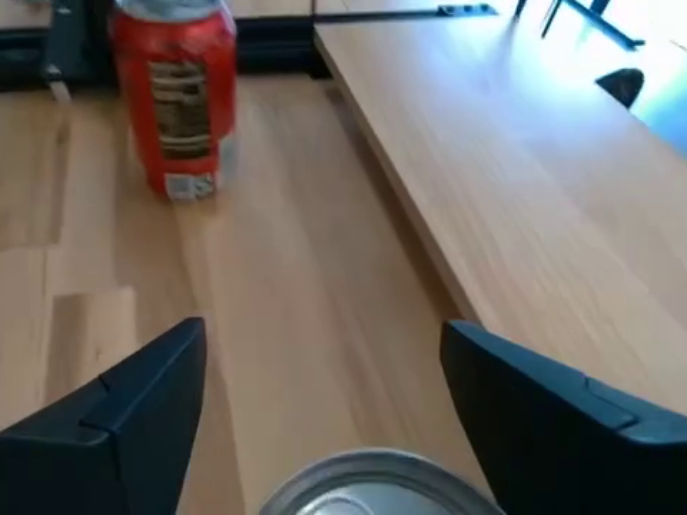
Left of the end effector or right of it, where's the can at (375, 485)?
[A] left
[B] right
[B]
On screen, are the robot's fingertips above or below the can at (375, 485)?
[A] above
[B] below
[A]
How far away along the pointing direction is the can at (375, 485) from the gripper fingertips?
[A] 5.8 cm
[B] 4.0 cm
[A]
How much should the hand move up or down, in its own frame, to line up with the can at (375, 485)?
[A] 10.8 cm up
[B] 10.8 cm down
[B]
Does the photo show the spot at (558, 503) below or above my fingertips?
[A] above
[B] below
[B]
